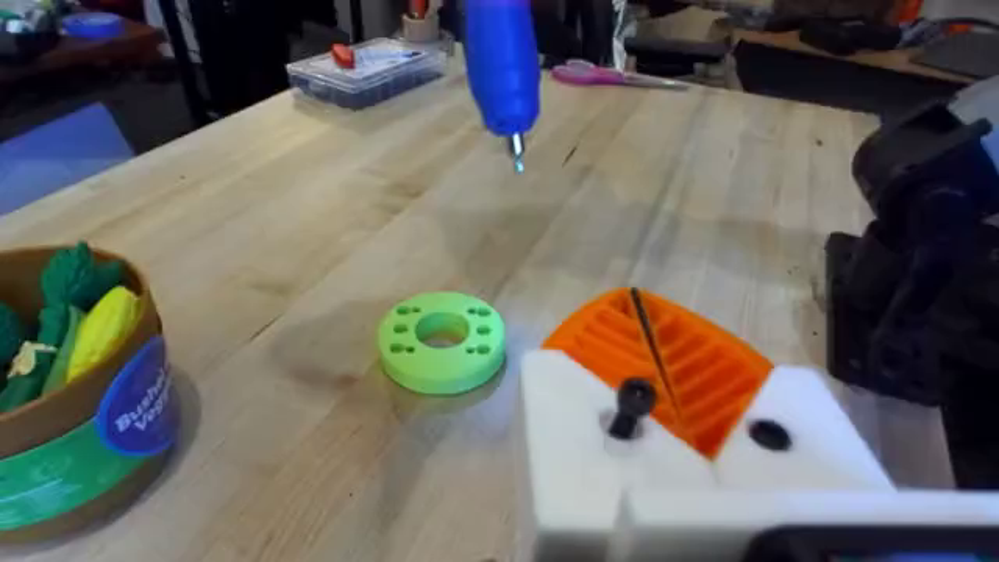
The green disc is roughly 3.3 in across.
